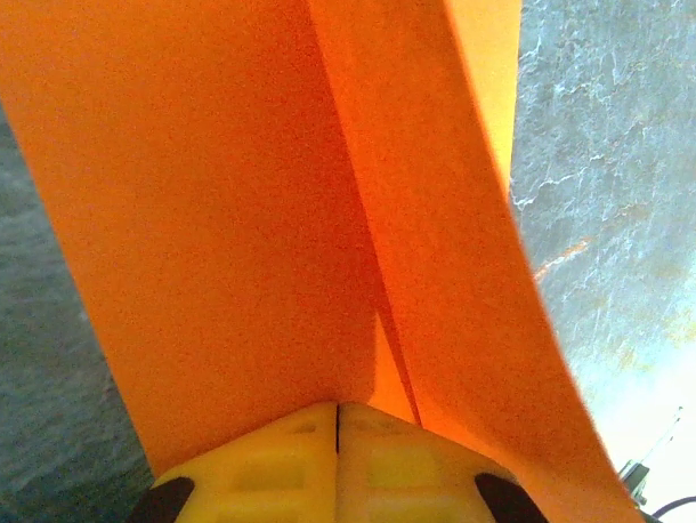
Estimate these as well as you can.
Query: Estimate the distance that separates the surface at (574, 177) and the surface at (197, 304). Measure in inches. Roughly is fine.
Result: Roughly 5 inches.
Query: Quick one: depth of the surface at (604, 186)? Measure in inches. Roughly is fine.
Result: Roughly 7 inches.
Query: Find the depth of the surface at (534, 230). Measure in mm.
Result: Roughly 136 millimeters.
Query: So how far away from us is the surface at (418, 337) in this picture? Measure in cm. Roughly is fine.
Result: Roughly 10 centimeters.
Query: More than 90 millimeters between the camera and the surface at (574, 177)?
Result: Yes.
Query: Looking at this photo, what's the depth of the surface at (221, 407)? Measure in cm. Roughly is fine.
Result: Roughly 7 centimeters.
